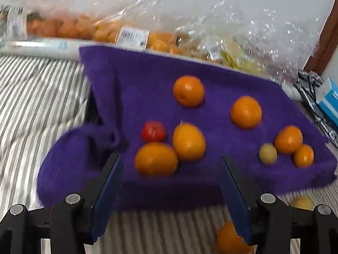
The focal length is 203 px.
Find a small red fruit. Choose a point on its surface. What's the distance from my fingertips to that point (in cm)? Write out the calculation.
Where the fingertips would meet: at (169, 160), depth: about 13.1 cm
Small red fruit: at (153, 131), depth: about 19.6 cm
Ahead = object depth - fingertip depth = 19.6 - 13.1 = 6.5 cm
Right of the fingertips: about -1.6 cm
Down from the fingertips: about -1.1 cm
Distance = sqrt(ahead^2 + right^2 + down^2) = sqrt(6.5^2 + (-1.6)^2 + (-1.1)^2) = 6.8 cm
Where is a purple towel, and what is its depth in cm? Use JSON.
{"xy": [141, 83], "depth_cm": 28.0}
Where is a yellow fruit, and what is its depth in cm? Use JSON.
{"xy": [301, 203], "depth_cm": 17.3}
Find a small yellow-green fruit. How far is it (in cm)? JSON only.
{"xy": [268, 153], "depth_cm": 21.9}
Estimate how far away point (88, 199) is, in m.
0.074
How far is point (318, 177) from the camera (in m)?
0.210
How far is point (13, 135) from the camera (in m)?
0.160
